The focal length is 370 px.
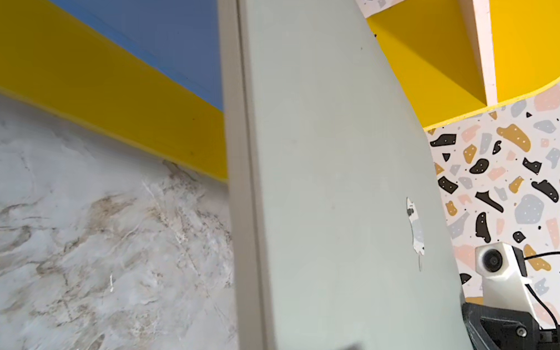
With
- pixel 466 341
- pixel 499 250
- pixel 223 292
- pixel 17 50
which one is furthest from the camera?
pixel 223 292

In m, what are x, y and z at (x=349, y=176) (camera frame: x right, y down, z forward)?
(0.022, 0.001, 0.117)

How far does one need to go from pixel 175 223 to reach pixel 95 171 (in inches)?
4.46

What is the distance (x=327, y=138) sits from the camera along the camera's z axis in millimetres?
108

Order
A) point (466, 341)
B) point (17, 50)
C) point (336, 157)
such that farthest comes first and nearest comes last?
point (17, 50)
point (466, 341)
point (336, 157)

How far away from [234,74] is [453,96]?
17.41 inches

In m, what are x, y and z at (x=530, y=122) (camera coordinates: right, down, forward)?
(0.509, -0.099, 0.700)

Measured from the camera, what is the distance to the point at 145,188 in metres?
0.466

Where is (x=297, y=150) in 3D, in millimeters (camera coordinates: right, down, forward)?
(5, -5, 90)

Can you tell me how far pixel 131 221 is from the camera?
440mm

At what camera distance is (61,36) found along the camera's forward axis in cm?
41.4

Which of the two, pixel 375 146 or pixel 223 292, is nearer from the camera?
pixel 375 146

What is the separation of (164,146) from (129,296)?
0.175 metres

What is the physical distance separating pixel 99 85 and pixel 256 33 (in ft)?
1.328

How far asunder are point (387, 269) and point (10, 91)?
37.1cm

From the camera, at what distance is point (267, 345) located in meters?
0.065

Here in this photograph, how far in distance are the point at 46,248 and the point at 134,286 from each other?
9.5 centimetres

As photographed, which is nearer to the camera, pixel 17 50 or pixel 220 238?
pixel 17 50

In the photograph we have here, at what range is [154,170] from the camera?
485 millimetres

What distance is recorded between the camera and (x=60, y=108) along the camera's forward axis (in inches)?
15.59

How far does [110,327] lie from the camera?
389mm

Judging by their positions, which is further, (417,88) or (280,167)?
(417,88)

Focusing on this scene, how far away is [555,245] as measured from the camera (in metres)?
0.634
